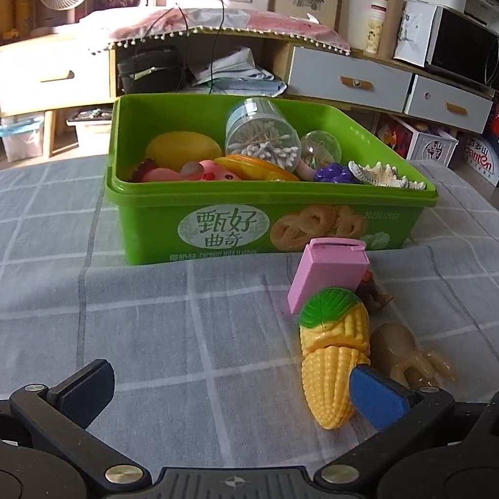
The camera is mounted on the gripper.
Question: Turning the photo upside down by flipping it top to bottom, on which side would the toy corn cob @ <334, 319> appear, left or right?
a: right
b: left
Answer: a

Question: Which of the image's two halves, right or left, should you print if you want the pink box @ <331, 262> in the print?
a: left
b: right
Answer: b

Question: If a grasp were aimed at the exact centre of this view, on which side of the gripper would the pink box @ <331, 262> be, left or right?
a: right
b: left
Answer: a

